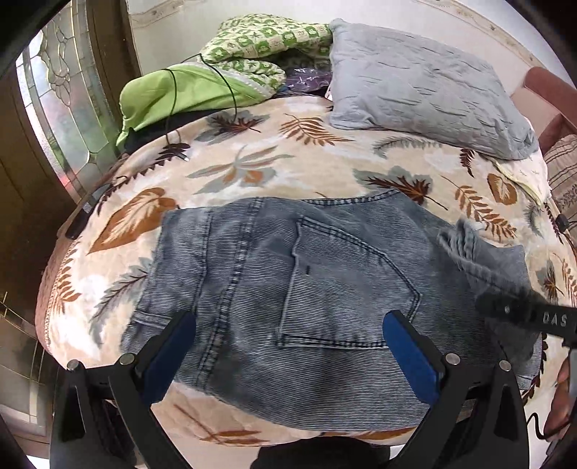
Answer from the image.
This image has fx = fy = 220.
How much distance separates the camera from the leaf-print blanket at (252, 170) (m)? 0.330
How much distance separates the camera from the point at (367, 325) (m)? 0.163
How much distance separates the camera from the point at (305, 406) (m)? 0.122
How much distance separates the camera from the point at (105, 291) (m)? 0.205
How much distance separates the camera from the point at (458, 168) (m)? 0.356
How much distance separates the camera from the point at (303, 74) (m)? 0.527
